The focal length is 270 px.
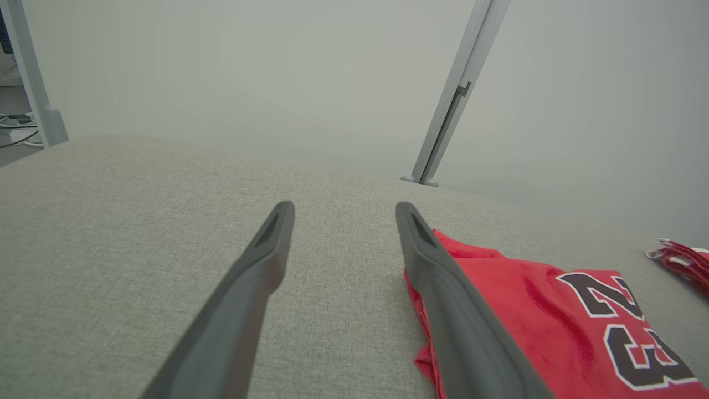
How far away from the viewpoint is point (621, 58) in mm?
590

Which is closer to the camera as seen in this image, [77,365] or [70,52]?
[77,365]

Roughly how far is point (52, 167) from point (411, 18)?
644mm

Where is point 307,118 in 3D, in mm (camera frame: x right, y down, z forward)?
(-117, -184, 682)

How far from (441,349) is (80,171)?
41.5cm

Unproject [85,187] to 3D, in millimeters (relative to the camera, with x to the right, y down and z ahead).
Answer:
(-285, -4, 275)

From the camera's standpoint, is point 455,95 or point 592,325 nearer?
point 592,325

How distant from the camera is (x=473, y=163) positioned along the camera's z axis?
0.748m

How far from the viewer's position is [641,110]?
648mm

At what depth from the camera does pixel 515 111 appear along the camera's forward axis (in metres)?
0.666

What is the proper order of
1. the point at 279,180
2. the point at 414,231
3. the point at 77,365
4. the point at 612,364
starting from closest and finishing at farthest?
the point at 414,231 < the point at 77,365 < the point at 612,364 < the point at 279,180

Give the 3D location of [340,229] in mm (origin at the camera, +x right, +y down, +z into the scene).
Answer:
(-14, 41, 295)

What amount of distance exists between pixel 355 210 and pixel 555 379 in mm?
232

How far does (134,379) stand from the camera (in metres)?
0.147

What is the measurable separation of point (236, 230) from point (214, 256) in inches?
1.51

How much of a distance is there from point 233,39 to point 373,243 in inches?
22.51

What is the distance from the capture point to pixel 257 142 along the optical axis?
719 mm

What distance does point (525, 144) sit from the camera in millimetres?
710

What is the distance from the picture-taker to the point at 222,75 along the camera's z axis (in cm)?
63.0

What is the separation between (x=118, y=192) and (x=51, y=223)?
0.205 ft

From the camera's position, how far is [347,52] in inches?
23.71

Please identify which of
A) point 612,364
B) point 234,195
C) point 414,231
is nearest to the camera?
point 414,231

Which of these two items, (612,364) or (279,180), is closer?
(612,364)
